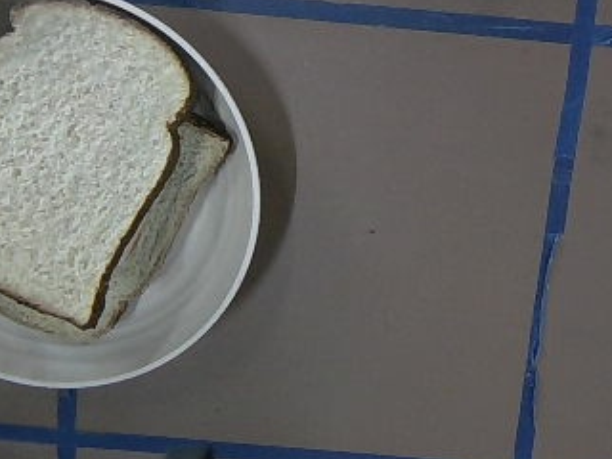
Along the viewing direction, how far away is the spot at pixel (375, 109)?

Maybe 435 millimeters.

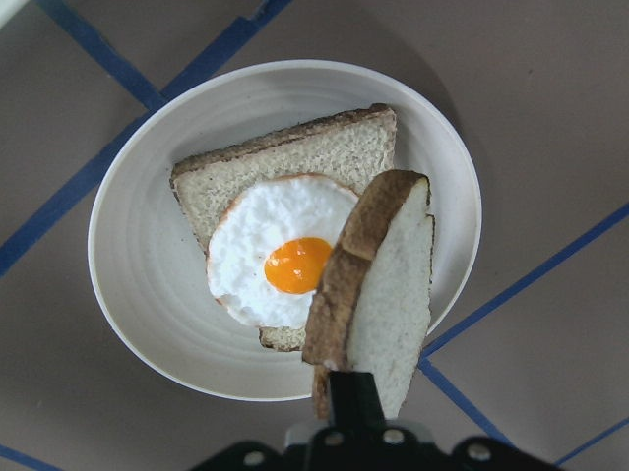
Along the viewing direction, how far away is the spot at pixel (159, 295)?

Maybe 246 millimeters.

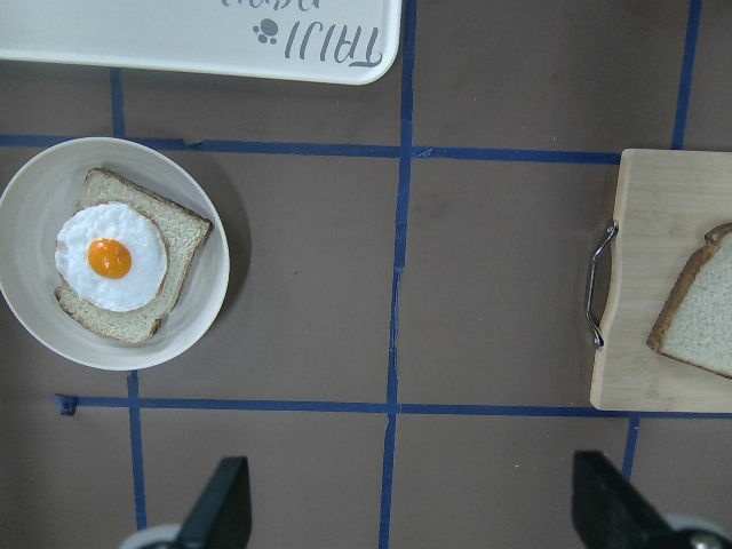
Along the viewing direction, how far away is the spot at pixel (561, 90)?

Maybe 450 millimeters.

